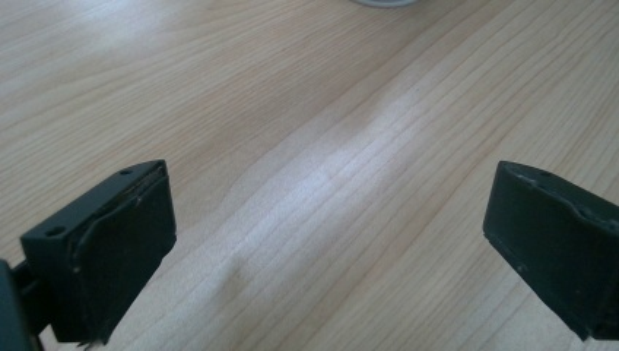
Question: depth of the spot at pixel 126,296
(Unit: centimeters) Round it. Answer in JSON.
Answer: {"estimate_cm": 7}

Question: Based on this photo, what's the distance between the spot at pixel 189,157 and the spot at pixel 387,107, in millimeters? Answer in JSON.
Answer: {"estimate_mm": 103}

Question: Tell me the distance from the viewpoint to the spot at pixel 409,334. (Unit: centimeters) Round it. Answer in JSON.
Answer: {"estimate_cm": 12}

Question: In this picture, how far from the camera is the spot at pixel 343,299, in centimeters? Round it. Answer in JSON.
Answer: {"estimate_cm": 12}

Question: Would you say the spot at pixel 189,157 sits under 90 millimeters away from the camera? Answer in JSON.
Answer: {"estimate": false}

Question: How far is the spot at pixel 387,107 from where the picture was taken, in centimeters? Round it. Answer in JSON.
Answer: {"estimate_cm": 17}

